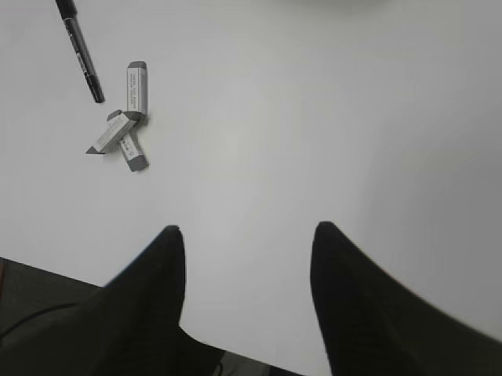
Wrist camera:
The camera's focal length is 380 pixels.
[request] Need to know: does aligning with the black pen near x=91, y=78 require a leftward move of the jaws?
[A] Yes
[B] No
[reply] [A] Yes
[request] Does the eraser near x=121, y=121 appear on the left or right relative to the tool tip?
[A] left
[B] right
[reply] [A] left
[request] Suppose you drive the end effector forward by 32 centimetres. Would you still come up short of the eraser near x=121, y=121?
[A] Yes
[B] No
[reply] [B] No
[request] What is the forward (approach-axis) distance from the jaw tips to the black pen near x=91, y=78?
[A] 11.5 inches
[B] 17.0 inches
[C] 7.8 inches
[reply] [A] 11.5 inches
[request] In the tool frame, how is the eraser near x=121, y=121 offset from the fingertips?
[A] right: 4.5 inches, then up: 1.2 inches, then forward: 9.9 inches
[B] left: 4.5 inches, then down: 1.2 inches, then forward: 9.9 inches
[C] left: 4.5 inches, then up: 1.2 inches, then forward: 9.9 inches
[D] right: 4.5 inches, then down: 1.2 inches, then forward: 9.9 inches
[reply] [B] left: 4.5 inches, then down: 1.2 inches, then forward: 9.9 inches
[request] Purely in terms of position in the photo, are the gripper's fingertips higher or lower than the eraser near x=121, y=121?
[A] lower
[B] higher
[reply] [A] lower
